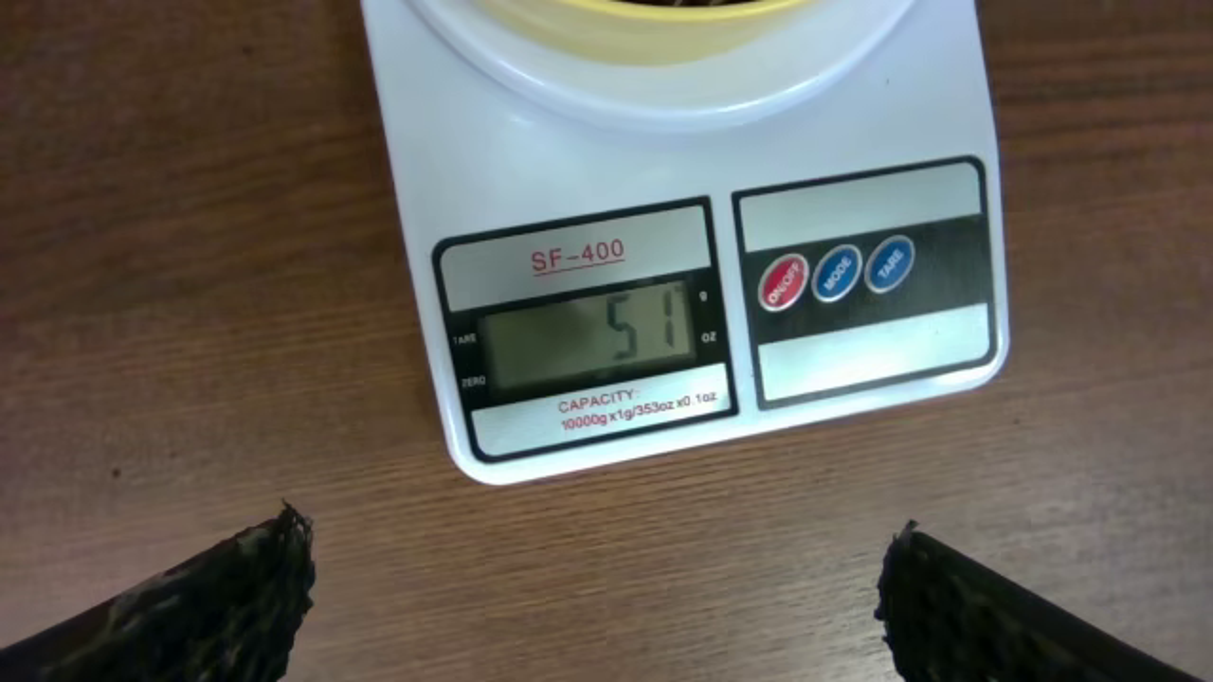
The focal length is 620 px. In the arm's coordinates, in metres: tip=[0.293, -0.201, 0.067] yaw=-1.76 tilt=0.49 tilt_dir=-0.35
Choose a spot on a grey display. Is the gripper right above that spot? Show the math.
Grey display: pixel (603, 332)
Where the gripper would land: (579, 472)
Offset right in the image: about 0.005 m
Offset up in the image: about 0.039 m
Image right, in the arm's axes = (cos(yaw), sin(yaw)) = (cos(-1.76), sin(-1.76)) = (-0.188, -0.982)
Image up, in the arm's axes = (-sin(yaw), cos(yaw)) = (0.982, -0.188)
Move = offset right * image right + offset up * image up = 0.005 * (-0.188, -0.982) + 0.039 * (0.982, -0.188) = (0.037, -0.012) m
Target = tip + move = (0.293, -0.201) + (0.037, -0.012) = (0.330, -0.213) m
Length of the move = sqrt(0.037^2 + (-0.012)^2) = 0.039 m
Lined up (within 0.02 m)? 0.039 >= 0.02, so no
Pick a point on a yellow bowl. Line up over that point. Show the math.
Yellow bowl: pixel (616, 31)
Where the gripper would land: (579, 472)
Offset right in the image: about 0.004 m
Offset up in the image: about 0.101 m
Image right, in the arm's axes = (cos(yaw), sin(yaw)) = (cos(-1.76), sin(-1.76)) = (-0.188, -0.982)
Image up, in the arm's axes = (-sin(yaw), cos(yaw)) = (0.982, -0.188)
Move = offset right * image right + offset up * image up = 0.004 * (-0.188, -0.982) + 0.101 * (0.982, -0.188) = (0.098, -0.023) m
Target = tip + move = (0.293, -0.201) + (0.098, -0.023) = (0.391, -0.224) m
Length of the move = sqrt(0.098^2 + (-0.023)^2) = 0.101 m
Lined up already (within 0.02 m)? 0.101 >= 0.02, so no
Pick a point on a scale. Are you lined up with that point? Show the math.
Scale: pixel (706, 228)
Where the gripper would land: (579, 472)
Offset right in the image: about 0.029 m
Offset up in the image: about 0.065 m
Image right, in the arm's axes = (cos(yaw), sin(yaw)) = (cos(-1.76), sin(-1.76)) = (-0.188, -0.982)
Image up, in the arm's axes = (-sin(yaw), cos(yaw)) = (0.982, -0.188)
Move = offset right * image right + offset up * image up = 0.029 * (-0.188, -0.982) + 0.065 * (0.982, -0.188) = (0.058, -0.041) m
Target = tip + move = (0.293, -0.201) + (0.058, -0.041) = (0.351, -0.242) m
Length of the move = sqrt(0.058^2 + (-0.041)^2) = 0.071 m
Lined up (within 0.02 m)? 0.071 >= 0.02, so no
